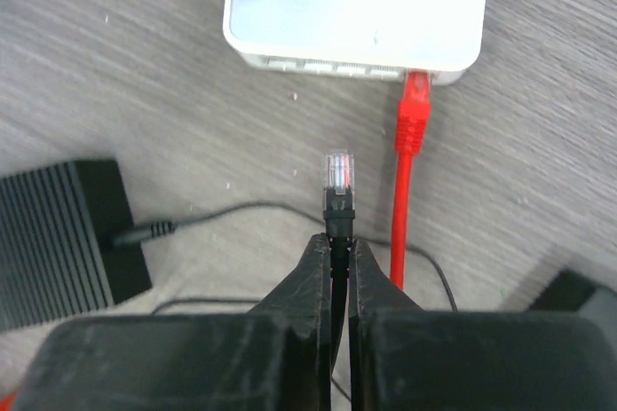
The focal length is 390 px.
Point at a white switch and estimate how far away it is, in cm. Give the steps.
Location: (356, 20)
Edge pixels: (224, 35), (481, 35)
Size in pixels = 481 - 224 = 257 px
Physical size ≈ 10.2 cm
Distance = focal length · physical size / size in pixels = 390 · 10.2 / 257 = 15.5 cm
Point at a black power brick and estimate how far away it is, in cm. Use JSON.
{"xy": [54, 238], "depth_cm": 16.0}
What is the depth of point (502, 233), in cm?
18.2
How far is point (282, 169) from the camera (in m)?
0.182
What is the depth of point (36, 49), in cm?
18.1
